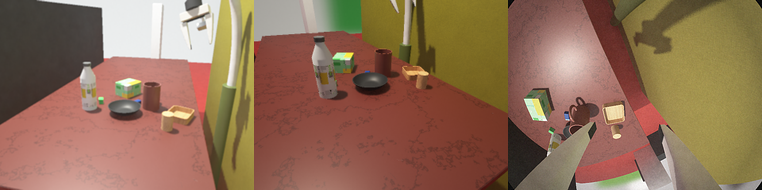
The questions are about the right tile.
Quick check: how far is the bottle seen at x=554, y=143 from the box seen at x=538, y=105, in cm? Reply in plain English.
The bottle seen at x=554, y=143 and the box seen at x=538, y=105 are 23.4 centimetres apart.

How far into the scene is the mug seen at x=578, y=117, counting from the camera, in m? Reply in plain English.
The camera is separated from the mug seen at x=578, y=117 by 0.279 metres.

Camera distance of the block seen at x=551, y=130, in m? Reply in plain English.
The z-distance from the camera to the block seen at x=551, y=130 is 0.318 metres.

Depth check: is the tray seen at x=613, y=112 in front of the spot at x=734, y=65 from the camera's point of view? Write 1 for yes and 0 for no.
0

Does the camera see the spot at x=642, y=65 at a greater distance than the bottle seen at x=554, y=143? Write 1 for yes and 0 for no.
1

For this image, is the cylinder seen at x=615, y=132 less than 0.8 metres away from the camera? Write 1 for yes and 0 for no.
1

